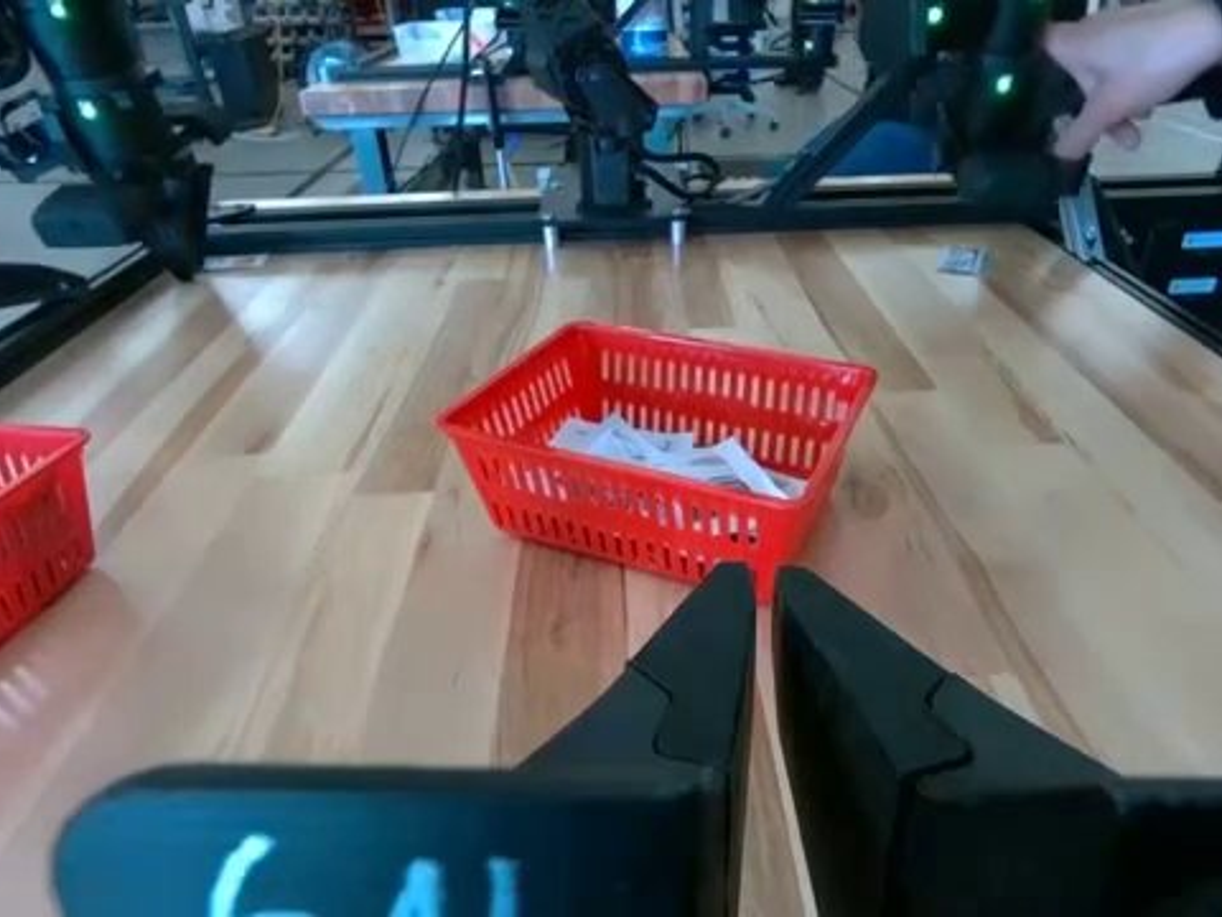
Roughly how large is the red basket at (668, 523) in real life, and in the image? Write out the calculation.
Actual span ≈ 15.4 cm
Edge pixels: (459, 405), (830, 486)
Span in pixels = sqrt((830 - 459)^2 + (486 - 405)^2) = 380 px
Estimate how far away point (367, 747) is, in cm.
25.7
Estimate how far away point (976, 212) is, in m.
0.731
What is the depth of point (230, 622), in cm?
30.9
